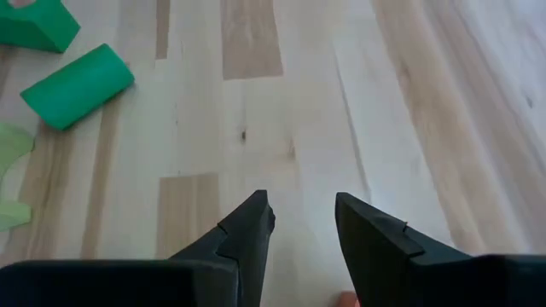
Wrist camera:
(1) Where should a text box go to avoid covering the light-green arch located at (10, 144), right or left?
Solution: right
(2) With scissors working up from the picture's bottom, which of the light-green arch located at (10, 144) or the green block located at (38, 20) do they reach first?
Solution: the light-green arch
